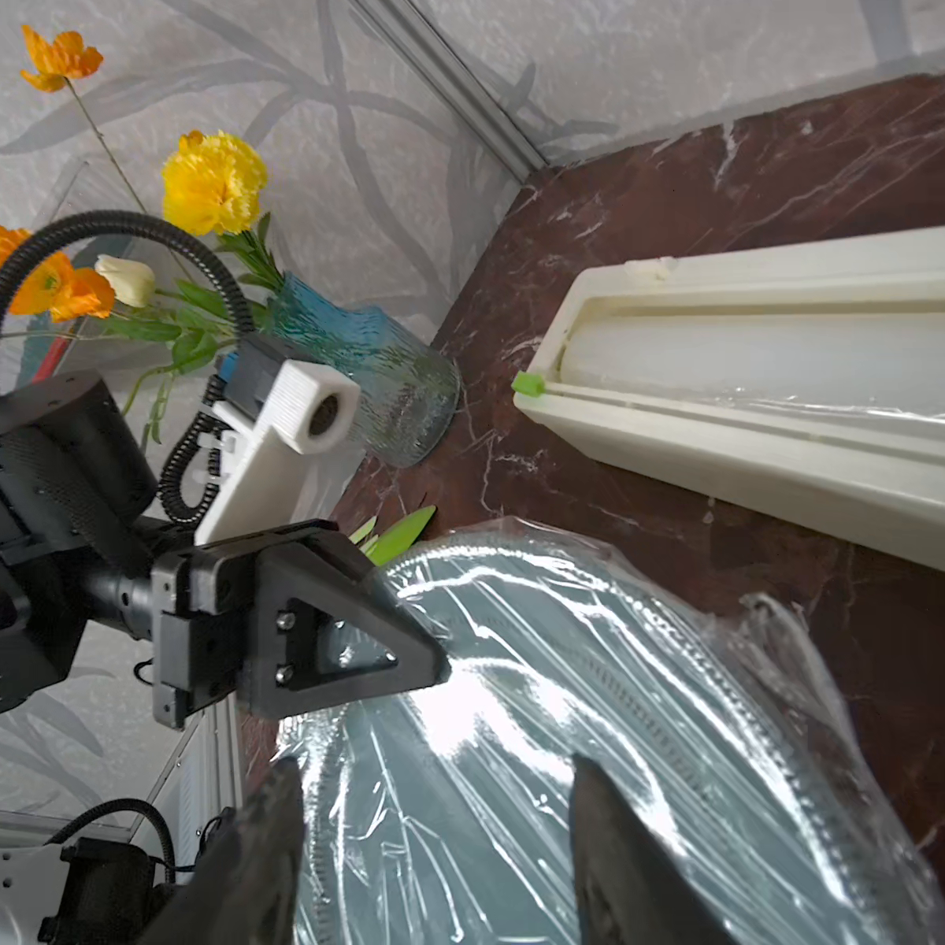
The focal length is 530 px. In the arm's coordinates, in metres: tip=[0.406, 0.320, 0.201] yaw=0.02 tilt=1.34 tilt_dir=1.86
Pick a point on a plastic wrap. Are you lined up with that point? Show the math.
Plastic wrap: pixel (702, 703)
Spot straight below the gripper: (835, 895)
Offset right in the picture ≈ 0.025 m (measured in the arm's xy plane; from this camera angle, the point appears left of the landing spot)
Offset up in the picture ≈ 0.022 m
Picture right, in the arm's axes = (cos(yaw), sin(yaw)) = (cos(0.02), sin(0.02)) = (1.000, 0.020)
Picture up, in the arm's axes = (-sin(yaw), cos(yaw)) = (-0.020, 1.000)
Move = offset right · picture right + offset up · picture up = 0.025 · (1.000, 0.020) + 0.022 · (-0.020, 1.000) = (0.025, 0.022) m
New position = tip + move = (0.406, 0.320) + (0.025, 0.022) = (0.431, 0.342) m
Distance to move = √(0.025² + 0.022²) = 0.033 m
Lined up (within 0.02 m)? 0.033 ≥ 0.02, so no
